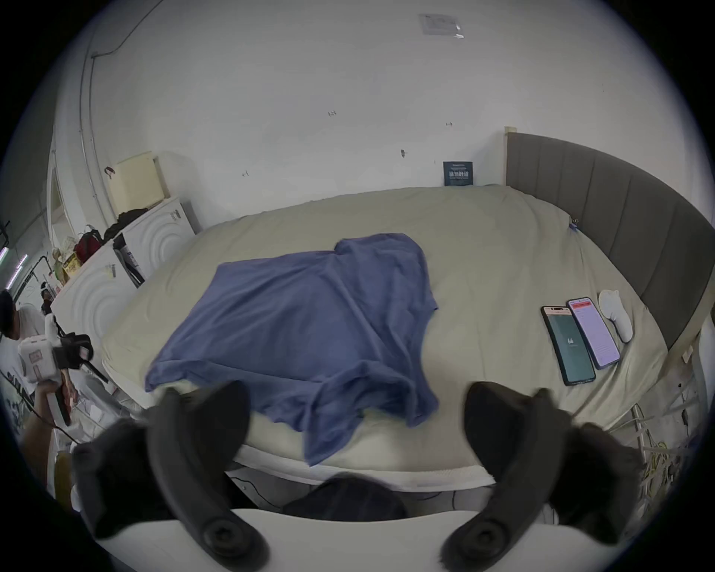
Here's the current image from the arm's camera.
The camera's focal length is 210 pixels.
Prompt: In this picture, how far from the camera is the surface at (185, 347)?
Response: 37.7 cm

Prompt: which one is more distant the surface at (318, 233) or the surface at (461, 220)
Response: The surface at (318, 233)

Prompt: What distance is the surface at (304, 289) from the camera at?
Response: 46.2 cm

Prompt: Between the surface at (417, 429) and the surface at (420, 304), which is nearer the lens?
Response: The surface at (417, 429)

